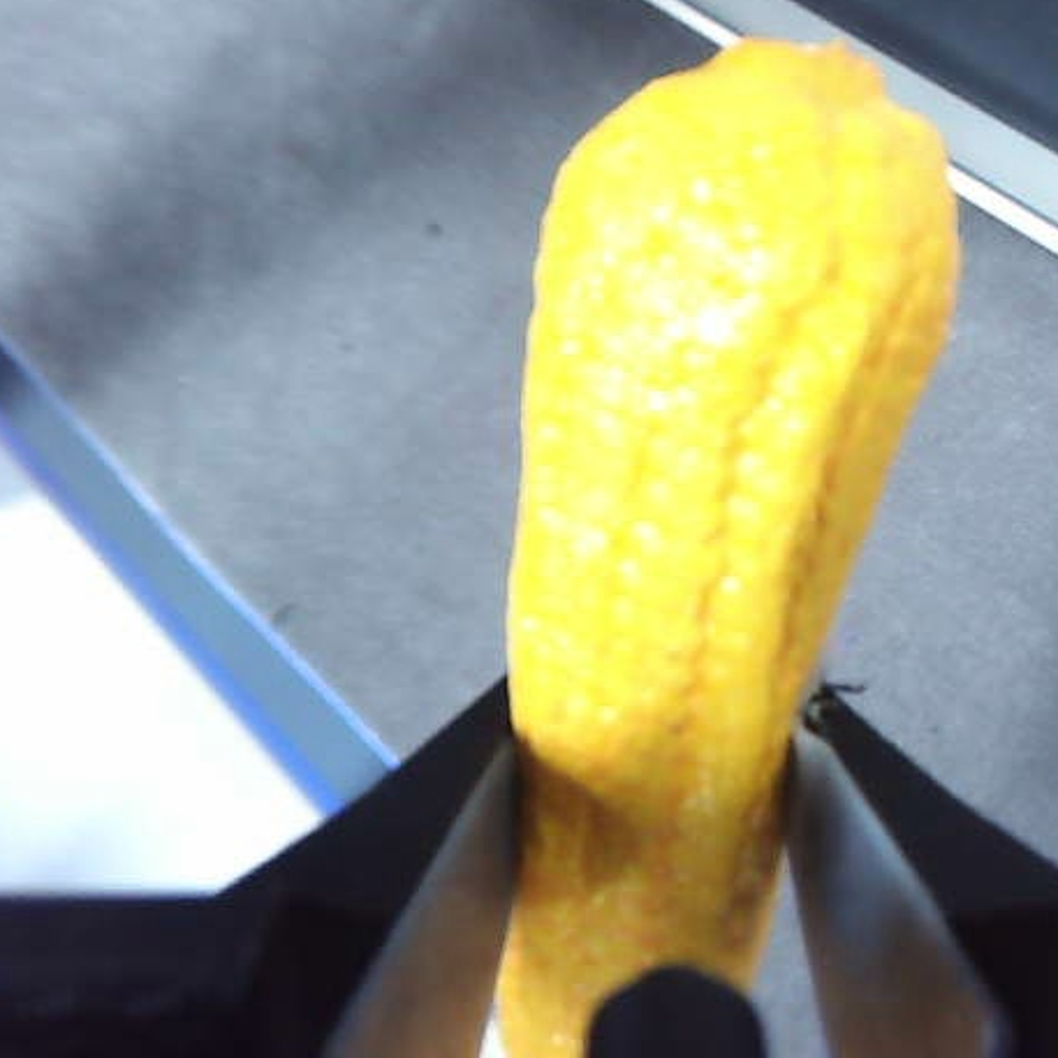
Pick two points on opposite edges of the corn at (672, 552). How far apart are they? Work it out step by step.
Actual size ≈ 3.3 cm
Endpoints: (516, 536), (850, 571)
Apparent size = √((850 - 516)² + (571 - 536)²) = 336 px
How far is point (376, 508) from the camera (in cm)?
38.8
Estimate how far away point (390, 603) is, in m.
0.378
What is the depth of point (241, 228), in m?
0.434
